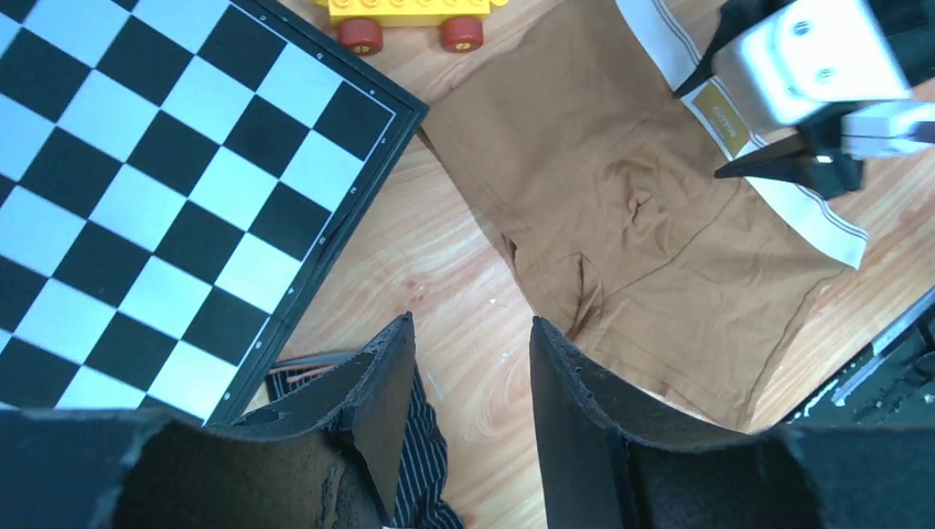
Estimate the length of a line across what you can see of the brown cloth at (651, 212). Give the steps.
Real span ≈ 18.9 cm
Opposite edges: (537, 312), (720, 152)
Span in pixels = √((720 - 537)² + (312 - 152)²) = 243 px
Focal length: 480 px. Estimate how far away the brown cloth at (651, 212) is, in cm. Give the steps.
Depth = focal length × real span / span in pixels = 480 × 18.9 / 243 = 37.3 cm
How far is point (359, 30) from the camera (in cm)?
27.6
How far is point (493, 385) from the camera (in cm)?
34.1
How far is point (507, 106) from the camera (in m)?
0.32
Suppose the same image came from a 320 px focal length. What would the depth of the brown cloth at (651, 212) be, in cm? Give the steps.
Depth = focal length × real span / span in pixels = 320 × 18.9 / 243 = 24.9 cm
